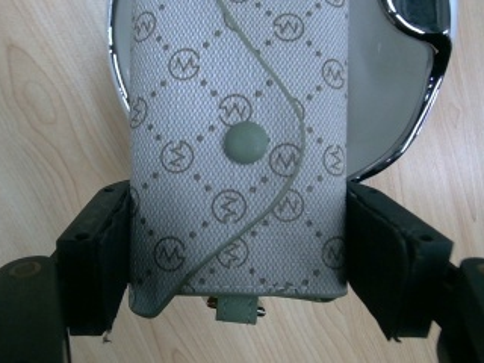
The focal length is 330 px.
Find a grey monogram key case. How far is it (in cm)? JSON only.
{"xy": [238, 152], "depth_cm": 7.9}
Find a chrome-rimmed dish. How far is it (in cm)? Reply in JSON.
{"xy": [387, 96], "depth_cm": 13.5}
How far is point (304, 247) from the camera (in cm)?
8.1
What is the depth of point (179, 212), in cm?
7.9
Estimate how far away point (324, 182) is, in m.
0.081
